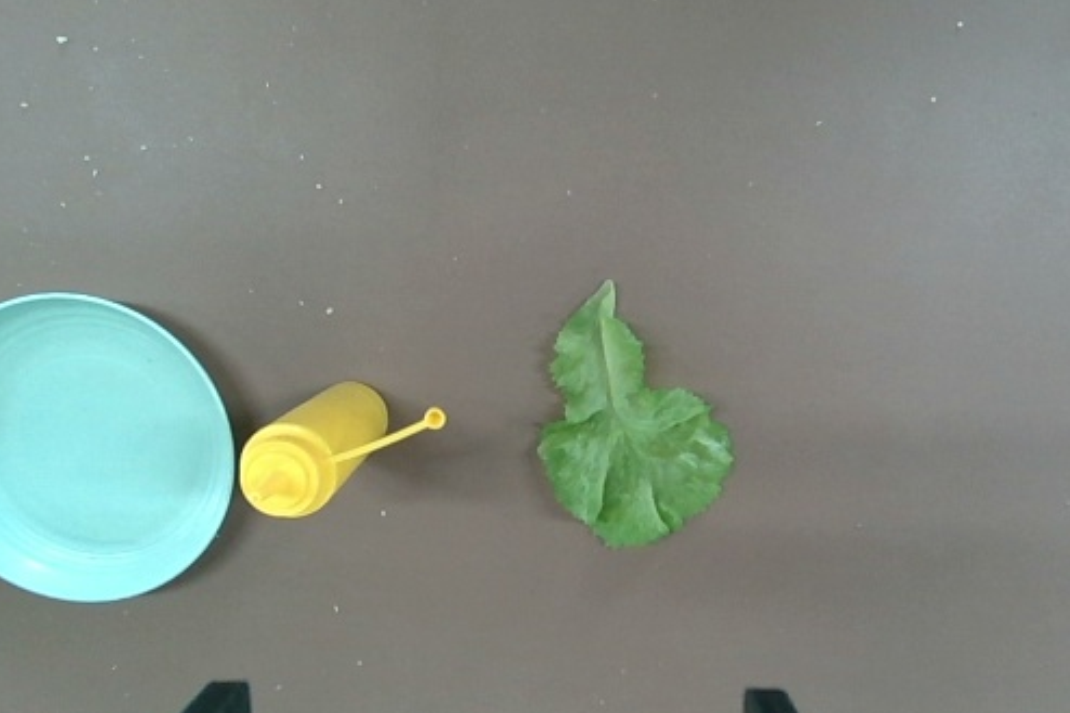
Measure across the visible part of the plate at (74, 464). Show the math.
Actual span ≈ 19.6 cm
Edges: (73, 295), (73, 599)
Span in pixels = 599 − 295 = 304 px
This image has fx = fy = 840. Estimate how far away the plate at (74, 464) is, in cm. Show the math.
Depth = focal length × actual span ÷ span in pixels = 840 × 19.6 ÷ 304 = 54.2 cm
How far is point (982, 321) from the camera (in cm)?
53.9
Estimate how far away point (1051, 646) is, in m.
0.58
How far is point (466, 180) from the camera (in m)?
0.52
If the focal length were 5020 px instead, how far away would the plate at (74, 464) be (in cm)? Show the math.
Depth = focal length × actual span ÷ span in pixels = 5020 × 19.6 ÷ 304 = 323.7 cm
